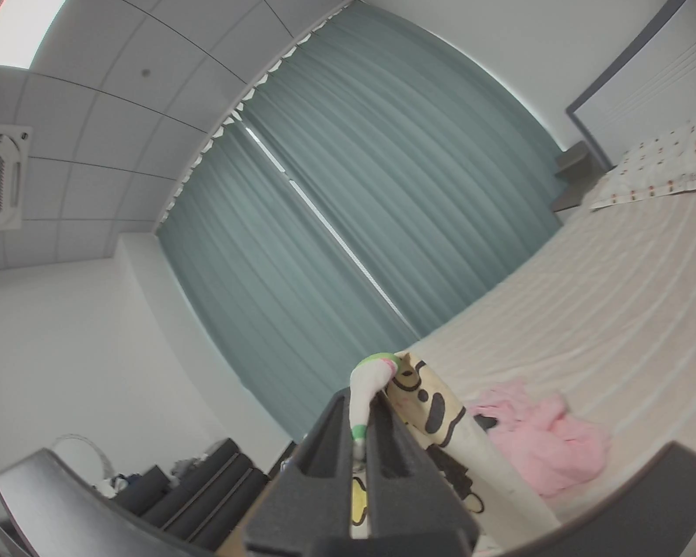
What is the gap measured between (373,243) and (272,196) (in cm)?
89.6

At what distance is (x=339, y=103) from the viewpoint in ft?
4.696

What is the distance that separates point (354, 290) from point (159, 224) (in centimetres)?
247.6

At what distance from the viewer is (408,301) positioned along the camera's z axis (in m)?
1.495

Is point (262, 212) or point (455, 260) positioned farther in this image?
point (262, 212)

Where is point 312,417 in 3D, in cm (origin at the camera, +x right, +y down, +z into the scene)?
(-32.9, 128.3, 189.6)

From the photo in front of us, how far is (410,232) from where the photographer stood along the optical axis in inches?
56.49

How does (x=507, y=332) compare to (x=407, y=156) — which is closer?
(x=507, y=332)

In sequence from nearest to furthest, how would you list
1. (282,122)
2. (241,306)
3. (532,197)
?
(532,197) → (282,122) → (241,306)

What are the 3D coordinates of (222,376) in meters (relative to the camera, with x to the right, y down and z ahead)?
(-1.216, 0.947, 1.930)

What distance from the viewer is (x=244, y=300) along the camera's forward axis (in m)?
1.908

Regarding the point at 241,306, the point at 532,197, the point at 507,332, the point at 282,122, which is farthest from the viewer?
the point at 241,306

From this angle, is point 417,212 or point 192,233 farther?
point 192,233

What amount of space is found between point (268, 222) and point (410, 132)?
1.253m

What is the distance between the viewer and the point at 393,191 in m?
1.426

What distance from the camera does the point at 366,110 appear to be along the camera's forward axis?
1386mm

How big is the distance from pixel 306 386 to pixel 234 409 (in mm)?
743

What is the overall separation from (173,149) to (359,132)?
174.0cm

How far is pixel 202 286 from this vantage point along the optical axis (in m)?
2.048

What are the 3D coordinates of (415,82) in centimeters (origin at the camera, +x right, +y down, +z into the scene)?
(47.8, -139.5, 125.2)

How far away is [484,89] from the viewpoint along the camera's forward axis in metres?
1.132

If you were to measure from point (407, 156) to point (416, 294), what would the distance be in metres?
0.930

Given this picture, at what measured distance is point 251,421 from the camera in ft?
6.058
